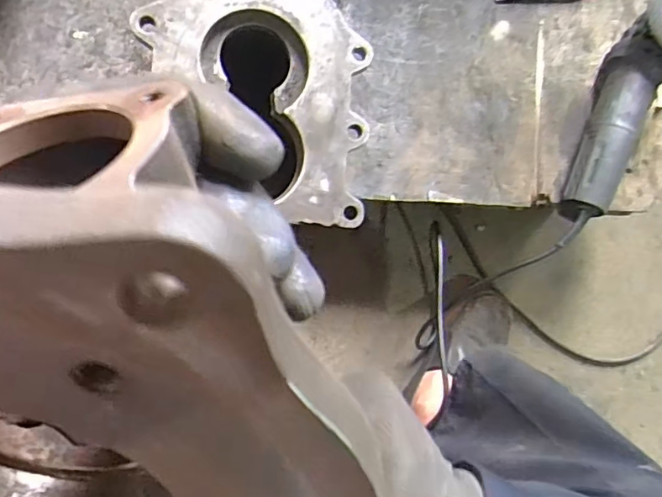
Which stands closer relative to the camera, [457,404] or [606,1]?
[457,404]

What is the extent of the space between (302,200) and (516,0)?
0.451m

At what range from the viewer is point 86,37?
60.5 cm

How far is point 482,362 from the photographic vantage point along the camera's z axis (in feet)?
2.041

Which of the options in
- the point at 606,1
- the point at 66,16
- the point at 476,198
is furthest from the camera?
the point at 606,1

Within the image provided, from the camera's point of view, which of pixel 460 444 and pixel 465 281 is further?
pixel 465 281

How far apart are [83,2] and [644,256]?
91.6 cm

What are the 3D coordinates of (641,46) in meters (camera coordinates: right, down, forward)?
(0.389, -0.253, 0.691)

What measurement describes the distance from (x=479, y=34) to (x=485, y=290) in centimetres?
35.6

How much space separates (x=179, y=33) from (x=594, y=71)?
569mm

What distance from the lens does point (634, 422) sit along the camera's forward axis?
3.127 ft

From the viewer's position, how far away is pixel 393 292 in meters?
0.820

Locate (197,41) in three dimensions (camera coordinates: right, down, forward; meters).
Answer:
(-0.113, -0.176, 0.477)

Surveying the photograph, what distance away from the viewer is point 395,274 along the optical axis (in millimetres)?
821

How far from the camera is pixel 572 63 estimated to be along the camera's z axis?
2.465 ft

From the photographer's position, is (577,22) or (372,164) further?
(577,22)

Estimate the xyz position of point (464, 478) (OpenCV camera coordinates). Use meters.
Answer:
(0.063, 0.108, 0.265)

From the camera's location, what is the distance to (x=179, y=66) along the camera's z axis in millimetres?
470

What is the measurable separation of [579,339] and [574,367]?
0.211 ft

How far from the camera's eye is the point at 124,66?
0.610m

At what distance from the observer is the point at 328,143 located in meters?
0.494

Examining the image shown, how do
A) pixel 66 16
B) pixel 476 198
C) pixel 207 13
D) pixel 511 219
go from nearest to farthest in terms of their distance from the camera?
pixel 207 13, pixel 66 16, pixel 476 198, pixel 511 219

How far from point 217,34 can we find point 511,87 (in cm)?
40.7
